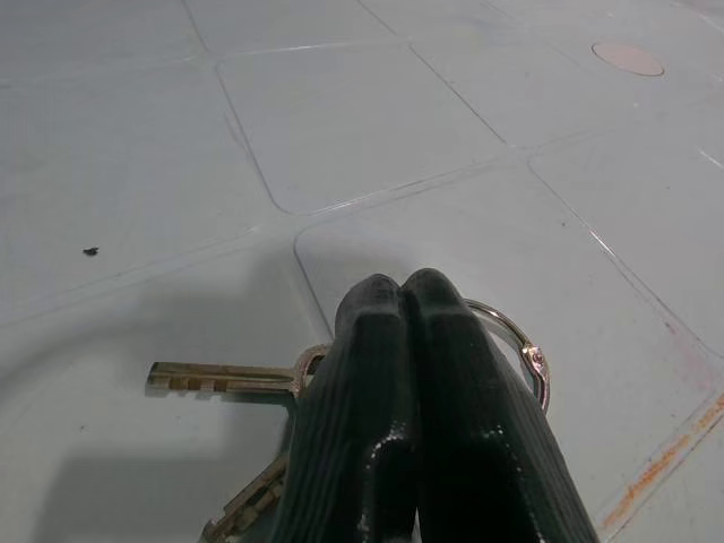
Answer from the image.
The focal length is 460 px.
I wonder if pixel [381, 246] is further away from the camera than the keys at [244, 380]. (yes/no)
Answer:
Yes.
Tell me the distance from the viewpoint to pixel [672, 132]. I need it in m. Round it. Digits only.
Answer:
0.24
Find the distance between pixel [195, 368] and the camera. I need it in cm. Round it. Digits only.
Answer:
11
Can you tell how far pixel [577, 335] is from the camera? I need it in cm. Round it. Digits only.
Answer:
14
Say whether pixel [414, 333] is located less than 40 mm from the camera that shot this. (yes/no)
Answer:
No.
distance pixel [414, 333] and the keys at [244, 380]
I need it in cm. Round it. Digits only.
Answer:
5
